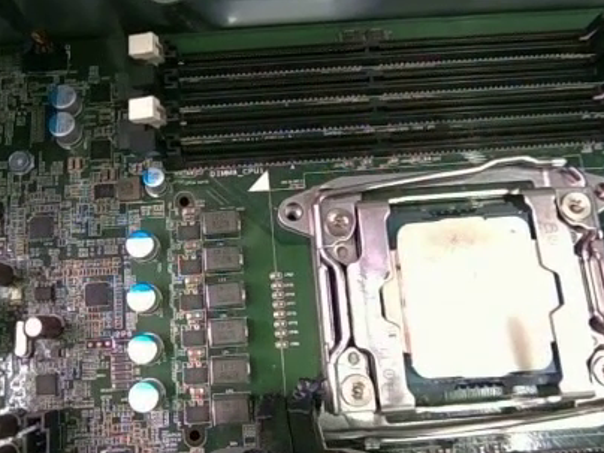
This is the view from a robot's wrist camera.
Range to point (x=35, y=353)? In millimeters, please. 165 millimeters.
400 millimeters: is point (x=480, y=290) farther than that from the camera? No.
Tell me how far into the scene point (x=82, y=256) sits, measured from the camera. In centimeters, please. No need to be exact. 17 centimeters.
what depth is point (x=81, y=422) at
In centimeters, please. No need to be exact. 16 centimeters.
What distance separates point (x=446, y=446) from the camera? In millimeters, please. 169 millimeters.
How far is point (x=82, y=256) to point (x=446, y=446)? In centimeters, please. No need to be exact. 12 centimeters.
